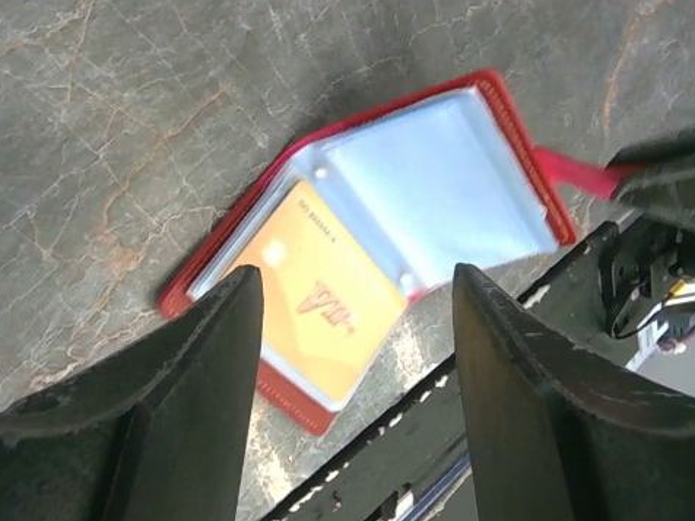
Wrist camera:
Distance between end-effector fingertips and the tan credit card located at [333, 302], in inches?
4.4
